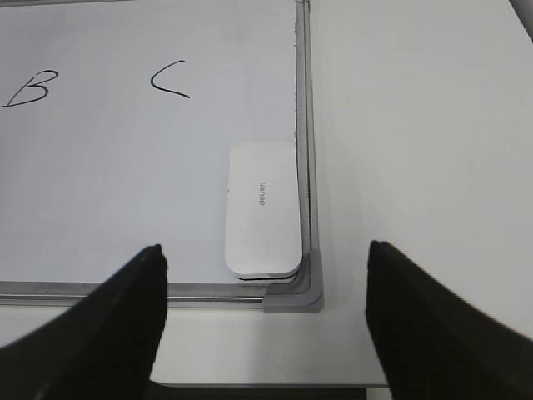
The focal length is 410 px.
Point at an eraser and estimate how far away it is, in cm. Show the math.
Position in the image: (262, 208)
Endpoints: (226, 211), (299, 207)
Apparent size = sqrt((299 - 226)^2 + (211 - 207)^2) = 73 px
Physical size ≈ 6.3 cm
Depth = focal length * physical size / apparent size = 410 * 6.3 / 73 = 35.4 cm
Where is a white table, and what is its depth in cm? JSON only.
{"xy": [416, 125], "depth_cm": 42.9}
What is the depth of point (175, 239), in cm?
36.1
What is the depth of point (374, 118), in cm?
43.8
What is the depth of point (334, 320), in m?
0.319
